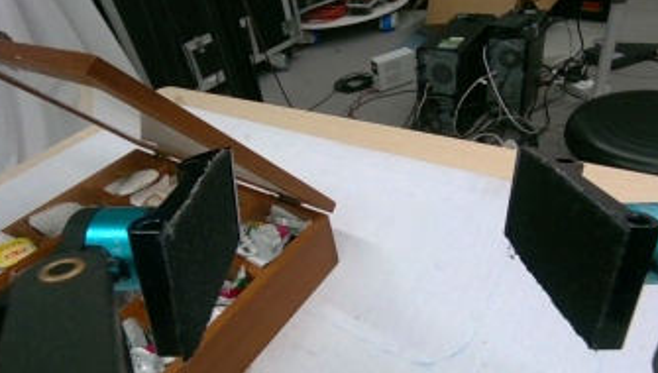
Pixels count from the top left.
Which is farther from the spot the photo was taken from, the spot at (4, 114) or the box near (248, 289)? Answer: spot at (4, 114)
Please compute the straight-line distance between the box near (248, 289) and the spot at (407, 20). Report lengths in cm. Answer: 294
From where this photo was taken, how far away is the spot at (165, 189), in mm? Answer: 396
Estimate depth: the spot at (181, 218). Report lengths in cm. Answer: 8
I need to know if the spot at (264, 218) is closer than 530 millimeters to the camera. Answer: yep
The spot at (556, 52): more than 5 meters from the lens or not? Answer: nope
